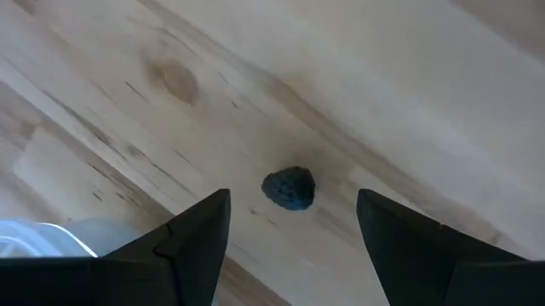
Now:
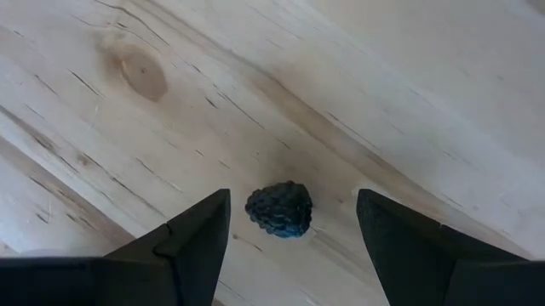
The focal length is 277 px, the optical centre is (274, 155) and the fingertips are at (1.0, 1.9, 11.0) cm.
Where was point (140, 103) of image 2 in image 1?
[176, 104]
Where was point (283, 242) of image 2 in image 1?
[292, 215]
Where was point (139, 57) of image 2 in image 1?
[177, 68]
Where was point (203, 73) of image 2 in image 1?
[227, 81]
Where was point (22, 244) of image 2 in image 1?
[82, 217]
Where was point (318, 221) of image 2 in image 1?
[320, 199]
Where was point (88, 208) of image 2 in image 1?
[134, 189]
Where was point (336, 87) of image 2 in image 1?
[334, 92]
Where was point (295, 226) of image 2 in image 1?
[301, 201]
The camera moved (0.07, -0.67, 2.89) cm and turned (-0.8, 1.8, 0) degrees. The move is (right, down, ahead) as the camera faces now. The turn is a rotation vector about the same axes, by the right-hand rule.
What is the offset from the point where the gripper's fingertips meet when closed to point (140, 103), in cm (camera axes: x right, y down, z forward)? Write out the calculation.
Same point in image 1: (176, 104)
Lens distortion: small
Without the rotation = (176, 104) rotated by (0.8, -1.8, 0) degrees = (166, 99)
Shift in x = 166 − 140 = 26 px
Pixels from centre = 166 − 274 = -108 px
Depth = (focal length × move right − pixels from centre × move ahead) / shift = (277 × 0.07 − (-108) × 2.89) / 26 = (19.39 − (-312.12)) / 26 = 331.51 / 26 = 12.8 cm
Right of the camera = (x − centre x) × depth / focal length = (140 − 274) × 12.8 / 277 = -6.2 cm
Down from the camera = (y − centre y) × depth / focal length = (103 − 155) × 12.8 / 277 = -2.4 cm
From the fingertips = (right, down, depth) − fingertips = (-6.2, -2.4, 12.8) − (1.0, 1.9, 11.0) = (-7.2, -4.3, 1.8) cm
Is that point where the fingertips would close? no
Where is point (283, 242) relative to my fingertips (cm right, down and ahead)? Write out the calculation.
Same point in image 1: (292, 215)
Lens distortion: small
Without the rotation = (292, 215) rotated by (0.8, -1.8, 0) degrees = (283, 211)
Shift in y = 211 − 242 = -31 px
Pixels from centre = 211 − 155 = 56 px
Depth = (focal length × move down − pixels from centre × move ahead) / shift = (277 × (-0.67) − 56 × 2.89) / (-31) = (-185.59 − 161.84) / (-31) = -347.43 / (-31) = 11.2 cm
Right of the camera = (x − centre x) × depth / focal length = (283 − 274) × 11.2 / 277 = 0.4 cm
Down from the camera = (y − centre y) × depth / focal length = (242 − 155) × 11.2 / 277 = 3.5 cm
From the fingertips = (right, down, depth) − fingertips = (0.4, 3.5, 11.2) − (1.0, 1.9, 11.0) = (-0.6, 1.6, 0.2) cm
Is that point where the fingertips would close? maybe
